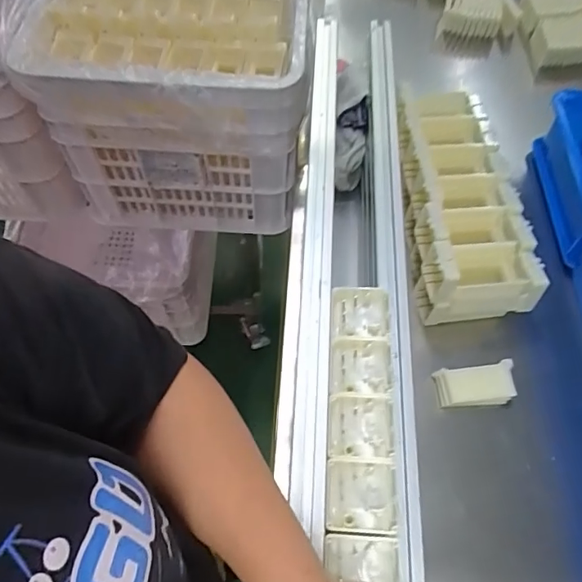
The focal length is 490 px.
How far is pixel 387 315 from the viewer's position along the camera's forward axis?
0.423 metres

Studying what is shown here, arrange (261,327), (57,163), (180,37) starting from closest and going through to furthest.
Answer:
(180,37)
(57,163)
(261,327)

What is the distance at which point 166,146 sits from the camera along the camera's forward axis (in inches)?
26.78

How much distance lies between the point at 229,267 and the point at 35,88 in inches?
38.61

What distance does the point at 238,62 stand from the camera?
27.56 inches

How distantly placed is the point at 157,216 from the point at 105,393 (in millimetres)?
626

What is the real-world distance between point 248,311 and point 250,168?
685 millimetres

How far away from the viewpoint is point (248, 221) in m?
0.849

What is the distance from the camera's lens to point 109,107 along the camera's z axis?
2.013 feet

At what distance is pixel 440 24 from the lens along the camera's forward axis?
85.4cm

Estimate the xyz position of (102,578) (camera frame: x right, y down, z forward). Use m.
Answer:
(-0.082, 0.126, 0.213)

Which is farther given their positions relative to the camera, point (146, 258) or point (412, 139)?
point (146, 258)

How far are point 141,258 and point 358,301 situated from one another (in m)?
0.723

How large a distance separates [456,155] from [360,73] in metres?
0.160

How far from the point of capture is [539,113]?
0.901 m

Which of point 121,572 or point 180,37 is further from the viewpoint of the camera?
point 180,37

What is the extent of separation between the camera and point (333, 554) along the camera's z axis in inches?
14.21

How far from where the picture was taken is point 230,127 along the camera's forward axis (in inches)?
25.35

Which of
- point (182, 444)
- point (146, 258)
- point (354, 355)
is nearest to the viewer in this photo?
point (182, 444)

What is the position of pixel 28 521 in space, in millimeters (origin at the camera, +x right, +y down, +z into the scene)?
(-101, 89, 187)

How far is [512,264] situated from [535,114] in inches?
19.88

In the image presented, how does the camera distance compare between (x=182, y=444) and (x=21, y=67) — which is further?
(x=21, y=67)

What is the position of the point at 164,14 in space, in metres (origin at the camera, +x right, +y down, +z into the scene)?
(-0.176, -0.385, 0.677)
